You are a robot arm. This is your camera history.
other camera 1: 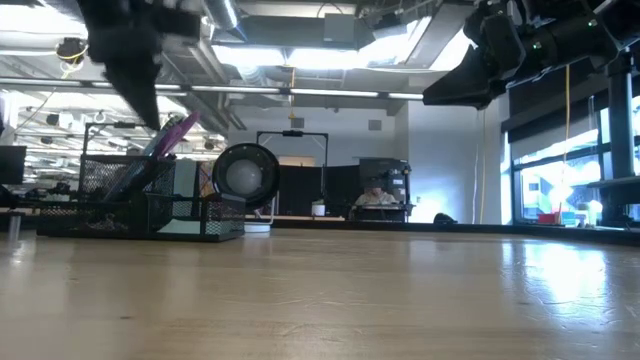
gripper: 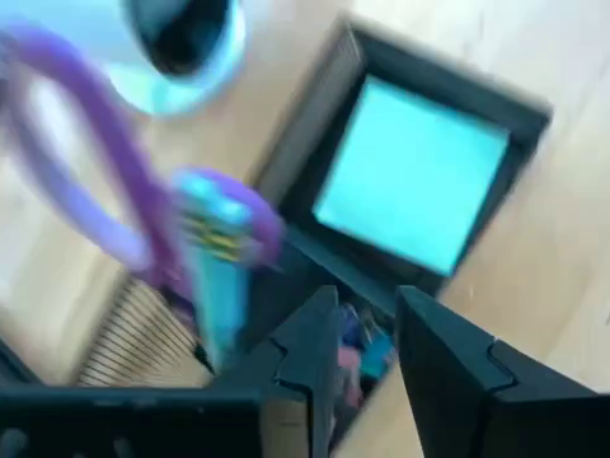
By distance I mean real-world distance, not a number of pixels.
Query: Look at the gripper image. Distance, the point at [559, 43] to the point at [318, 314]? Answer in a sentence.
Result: I'd say 20 cm.
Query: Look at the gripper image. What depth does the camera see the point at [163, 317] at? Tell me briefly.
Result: Around 27 cm.
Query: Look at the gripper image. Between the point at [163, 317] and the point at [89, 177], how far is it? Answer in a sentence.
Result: It comes to 11 cm.
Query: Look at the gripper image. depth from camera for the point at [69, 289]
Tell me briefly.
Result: 29 cm, roughly.
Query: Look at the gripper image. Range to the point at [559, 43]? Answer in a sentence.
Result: It's roughly 20 cm from the lens.
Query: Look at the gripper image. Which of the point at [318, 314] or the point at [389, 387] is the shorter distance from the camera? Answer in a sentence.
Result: The closer one is the point at [318, 314].
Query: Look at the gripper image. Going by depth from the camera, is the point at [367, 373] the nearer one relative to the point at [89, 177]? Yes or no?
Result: yes
